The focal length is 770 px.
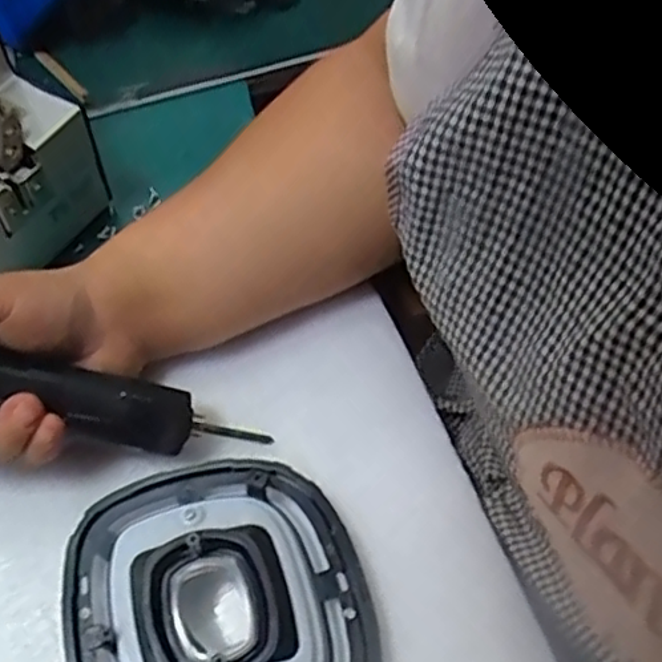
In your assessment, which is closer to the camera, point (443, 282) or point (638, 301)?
point (638, 301)

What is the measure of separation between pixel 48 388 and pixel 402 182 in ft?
0.595

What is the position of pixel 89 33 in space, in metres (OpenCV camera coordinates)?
(-0.184, -0.224, 0.584)

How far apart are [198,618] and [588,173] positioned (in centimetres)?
23.6

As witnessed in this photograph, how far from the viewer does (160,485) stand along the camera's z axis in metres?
0.360

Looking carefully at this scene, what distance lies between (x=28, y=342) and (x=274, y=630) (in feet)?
0.555

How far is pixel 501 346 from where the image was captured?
1.047 ft

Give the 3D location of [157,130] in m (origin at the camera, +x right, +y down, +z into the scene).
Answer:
(-0.122, -0.139, 0.539)

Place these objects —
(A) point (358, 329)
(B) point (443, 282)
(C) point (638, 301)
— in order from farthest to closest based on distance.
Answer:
(A) point (358, 329)
(B) point (443, 282)
(C) point (638, 301)

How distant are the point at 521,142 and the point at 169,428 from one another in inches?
7.64

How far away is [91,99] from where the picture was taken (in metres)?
0.542

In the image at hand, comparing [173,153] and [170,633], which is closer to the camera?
[170,633]

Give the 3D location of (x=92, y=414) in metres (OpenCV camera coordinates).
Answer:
(-0.111, 0.039, 0.344)

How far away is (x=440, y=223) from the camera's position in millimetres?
331

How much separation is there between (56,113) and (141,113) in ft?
0.396

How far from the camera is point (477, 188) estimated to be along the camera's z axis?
1.042 ft

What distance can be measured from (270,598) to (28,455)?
0.128 m

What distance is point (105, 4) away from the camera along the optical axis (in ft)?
1.937

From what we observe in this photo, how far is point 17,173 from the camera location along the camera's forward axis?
0.406 meters

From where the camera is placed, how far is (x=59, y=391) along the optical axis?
342mm

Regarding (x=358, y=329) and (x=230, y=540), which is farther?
(x=358, y=329)

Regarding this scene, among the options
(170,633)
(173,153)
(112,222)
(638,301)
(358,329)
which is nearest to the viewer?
(638,301)

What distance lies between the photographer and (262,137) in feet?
1.387
